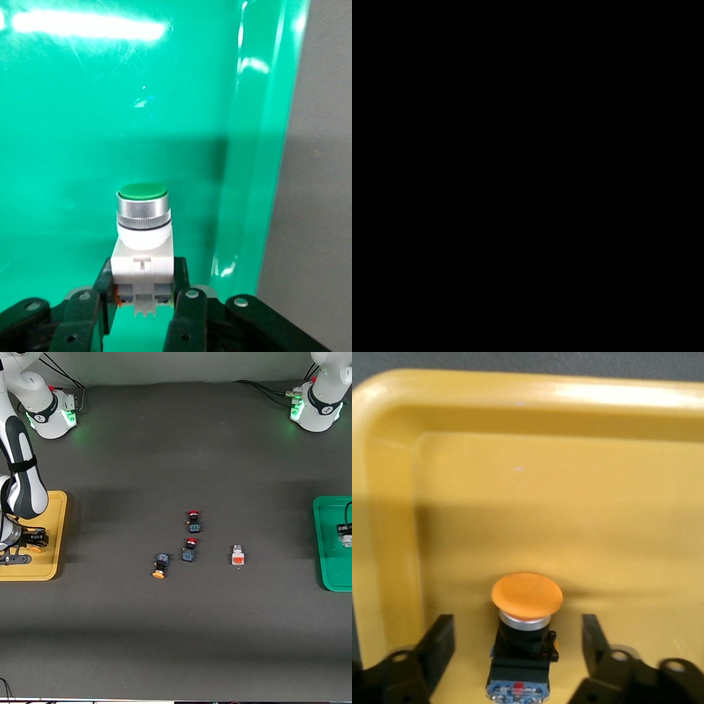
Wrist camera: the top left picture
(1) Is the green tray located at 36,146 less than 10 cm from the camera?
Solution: No.
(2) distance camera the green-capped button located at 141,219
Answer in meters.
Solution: 0.137 m.
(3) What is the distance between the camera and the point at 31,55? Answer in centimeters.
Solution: 16.7 cm.
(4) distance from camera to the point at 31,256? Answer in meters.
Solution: 0.208 m.
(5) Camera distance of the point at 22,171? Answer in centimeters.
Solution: 18.8 cm.
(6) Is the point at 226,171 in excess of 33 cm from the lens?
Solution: No.
